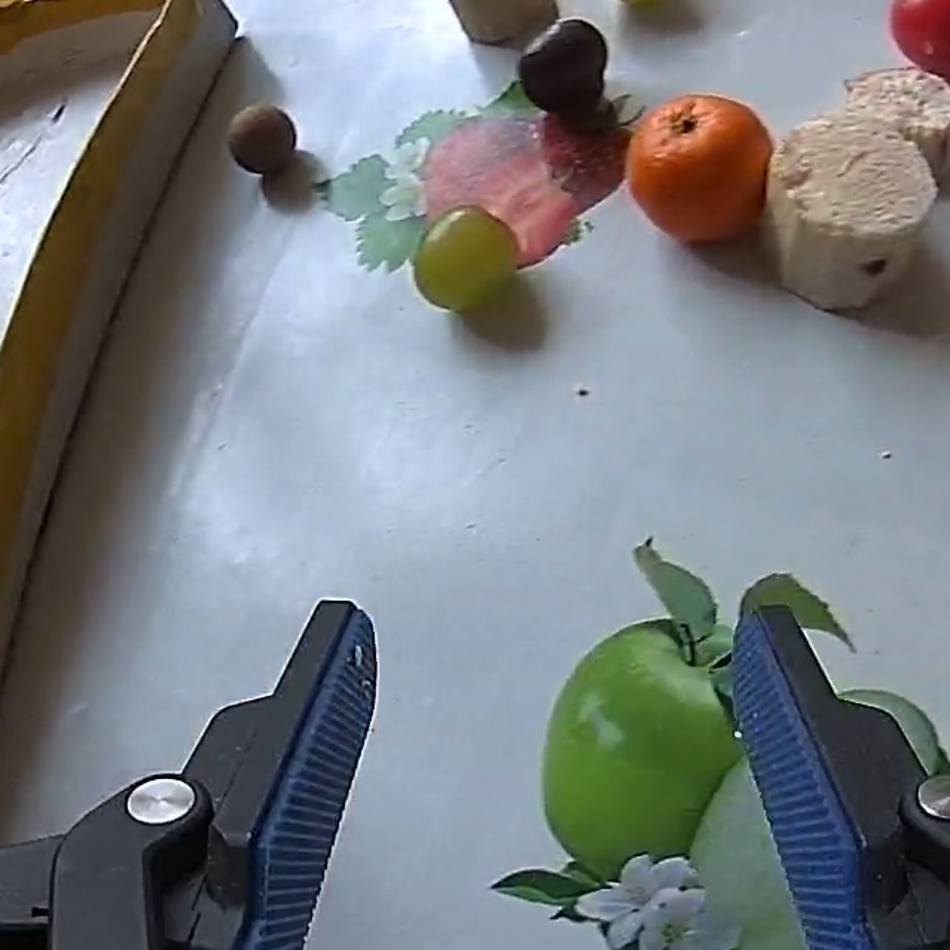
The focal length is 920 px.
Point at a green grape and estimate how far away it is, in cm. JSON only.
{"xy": [469, 254], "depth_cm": 21.4}
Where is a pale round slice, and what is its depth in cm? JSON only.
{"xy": [849, 194], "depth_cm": 17.9}
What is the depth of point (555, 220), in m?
0.234
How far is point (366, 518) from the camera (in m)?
0.206
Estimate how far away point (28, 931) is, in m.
0.061
